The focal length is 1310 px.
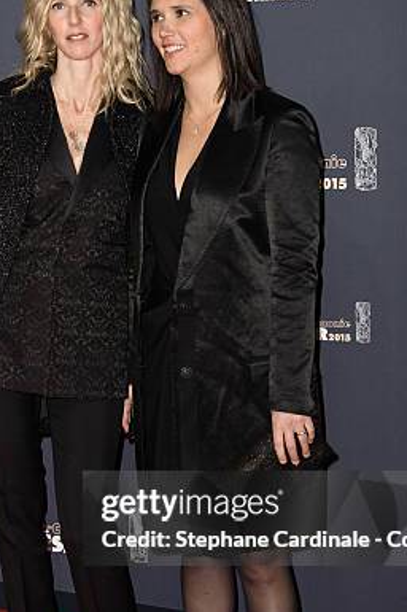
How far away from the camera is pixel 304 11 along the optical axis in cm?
338

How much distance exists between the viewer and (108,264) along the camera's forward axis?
9.23 ft

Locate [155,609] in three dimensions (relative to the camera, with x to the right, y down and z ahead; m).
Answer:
(-0.14, 0.88, 3.78)

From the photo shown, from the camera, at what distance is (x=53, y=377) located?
9.19 ft

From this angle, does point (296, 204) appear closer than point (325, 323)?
Yes

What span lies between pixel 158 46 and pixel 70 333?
24.7 inches

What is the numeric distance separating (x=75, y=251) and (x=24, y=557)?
71 centimetres

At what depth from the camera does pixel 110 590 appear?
2.89m

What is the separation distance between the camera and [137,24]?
291cm

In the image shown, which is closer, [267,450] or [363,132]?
[267,450]

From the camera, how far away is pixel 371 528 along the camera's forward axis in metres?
3.53

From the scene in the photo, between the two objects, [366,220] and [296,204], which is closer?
[296,204]

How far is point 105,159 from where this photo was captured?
2.82m

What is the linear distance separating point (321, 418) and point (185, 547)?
1.32 ft

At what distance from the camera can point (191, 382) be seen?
8.65 feet

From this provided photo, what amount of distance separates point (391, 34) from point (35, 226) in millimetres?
1085

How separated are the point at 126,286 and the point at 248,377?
39 cm

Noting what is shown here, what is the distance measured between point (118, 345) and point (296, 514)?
533 mm

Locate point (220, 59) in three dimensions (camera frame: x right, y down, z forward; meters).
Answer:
(0.03, -0.49, 2.65)

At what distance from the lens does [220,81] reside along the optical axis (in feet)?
8.77

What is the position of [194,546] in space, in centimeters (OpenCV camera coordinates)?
(-2, 51, 275)
